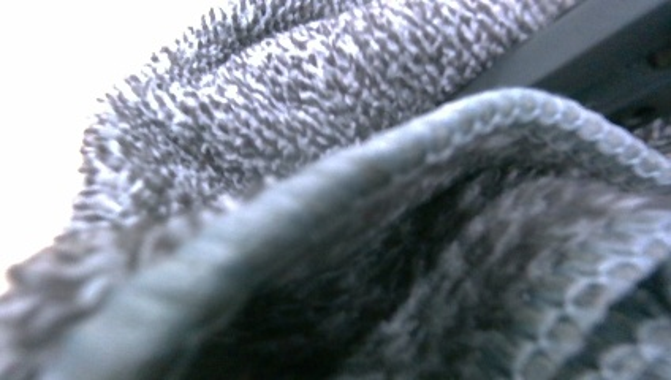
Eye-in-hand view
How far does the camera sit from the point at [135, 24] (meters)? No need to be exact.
0.17 m
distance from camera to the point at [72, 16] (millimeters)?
169 mm
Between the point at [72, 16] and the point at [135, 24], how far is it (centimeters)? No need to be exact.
3 cm
